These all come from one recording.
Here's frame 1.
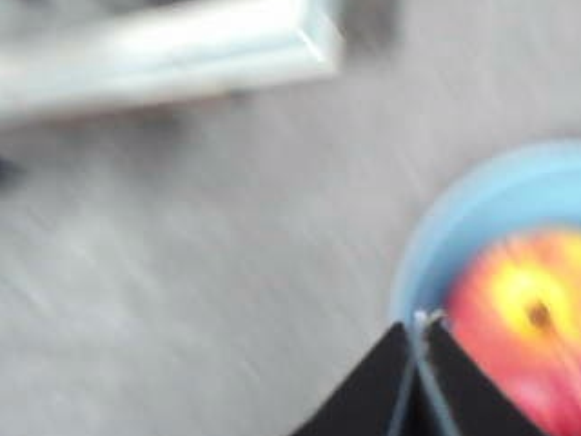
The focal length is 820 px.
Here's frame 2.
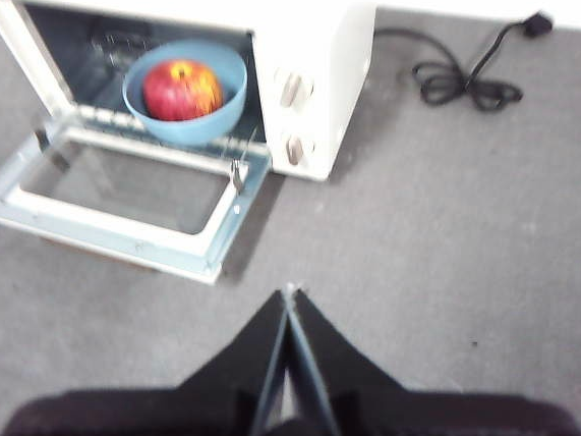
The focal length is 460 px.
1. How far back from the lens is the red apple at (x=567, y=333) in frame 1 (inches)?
Roughly 9.6 inches from the viewpoint.
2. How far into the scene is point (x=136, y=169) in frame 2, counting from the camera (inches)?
Roughly 22.4 inches from the viewpoint.
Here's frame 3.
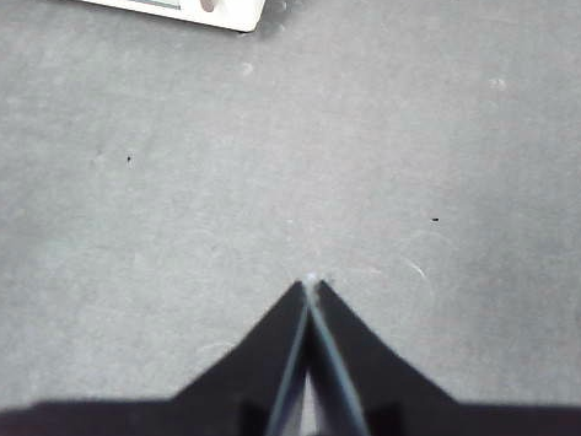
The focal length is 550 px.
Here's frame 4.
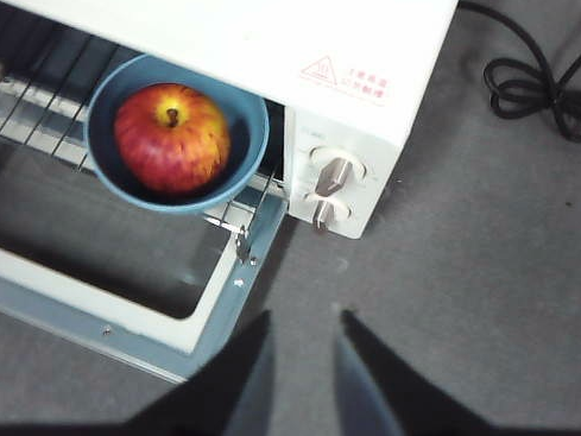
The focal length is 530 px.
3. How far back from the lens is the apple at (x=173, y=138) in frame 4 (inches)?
Approximately 13.2 inches.
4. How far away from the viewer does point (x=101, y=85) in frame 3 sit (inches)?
Close to 18.6 inches.
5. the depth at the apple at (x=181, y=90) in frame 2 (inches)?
That's 16.5 inches.
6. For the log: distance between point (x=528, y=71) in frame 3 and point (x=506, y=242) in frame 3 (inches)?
6.7 inches or so.
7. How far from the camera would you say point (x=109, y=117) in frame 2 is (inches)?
Looks like 21.8 inches.
